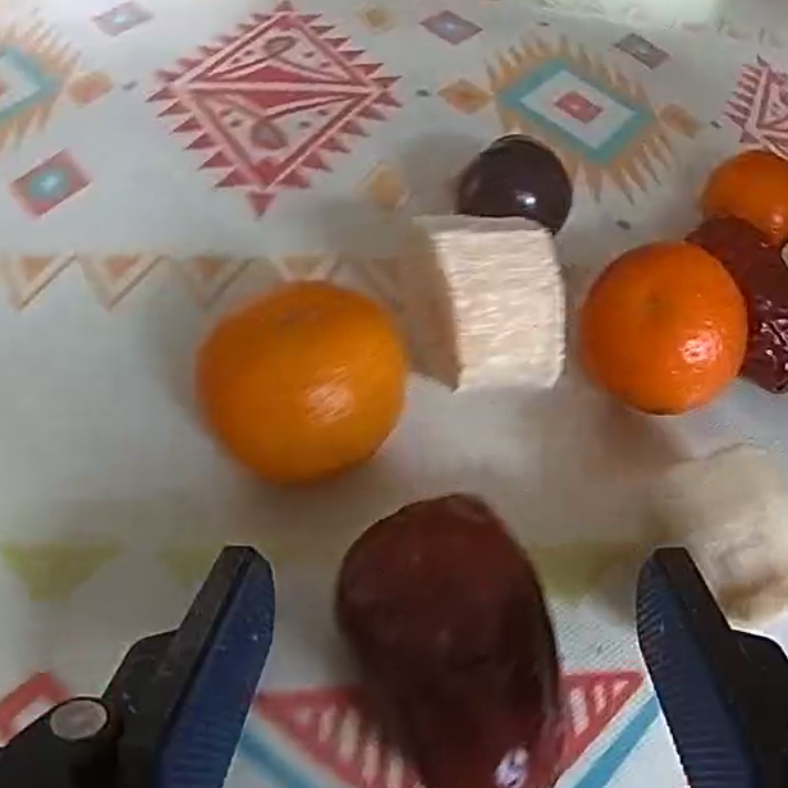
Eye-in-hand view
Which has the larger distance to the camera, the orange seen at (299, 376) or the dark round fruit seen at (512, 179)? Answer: dark round fruit
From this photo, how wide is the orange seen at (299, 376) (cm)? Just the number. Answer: 3.5
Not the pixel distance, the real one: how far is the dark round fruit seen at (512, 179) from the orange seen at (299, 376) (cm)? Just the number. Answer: 7.7
